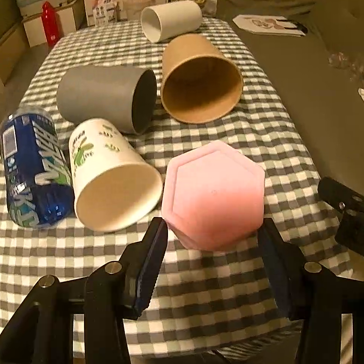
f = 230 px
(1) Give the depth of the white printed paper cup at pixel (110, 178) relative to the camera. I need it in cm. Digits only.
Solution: 14.7
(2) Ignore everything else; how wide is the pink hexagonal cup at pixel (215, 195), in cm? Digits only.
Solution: 4.9
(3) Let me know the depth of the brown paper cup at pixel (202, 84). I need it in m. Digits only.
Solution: 0.302
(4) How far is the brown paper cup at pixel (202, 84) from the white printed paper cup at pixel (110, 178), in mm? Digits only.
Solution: 202
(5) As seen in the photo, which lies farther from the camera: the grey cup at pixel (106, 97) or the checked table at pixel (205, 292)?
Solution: grey cup
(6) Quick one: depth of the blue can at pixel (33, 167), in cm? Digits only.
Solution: 13.9
